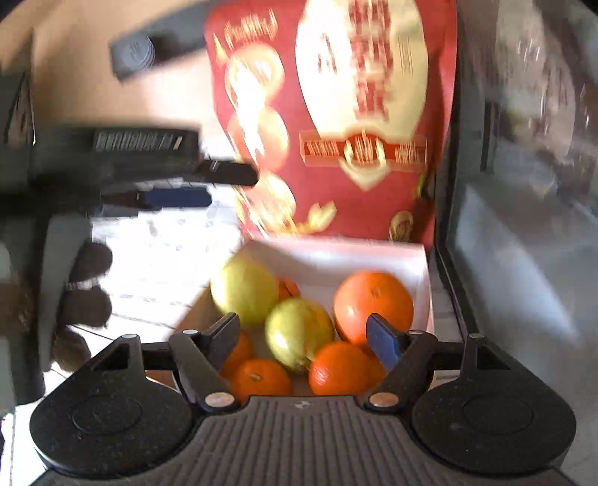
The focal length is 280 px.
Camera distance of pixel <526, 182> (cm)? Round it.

Around 21 cm

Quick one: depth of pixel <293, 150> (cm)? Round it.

Around 26 cm

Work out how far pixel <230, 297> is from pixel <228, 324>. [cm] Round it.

Around 12 cm

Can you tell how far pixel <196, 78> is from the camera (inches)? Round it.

Around 13 in

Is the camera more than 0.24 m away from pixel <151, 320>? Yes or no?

Yes

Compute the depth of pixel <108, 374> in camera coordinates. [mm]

Around 56 mm

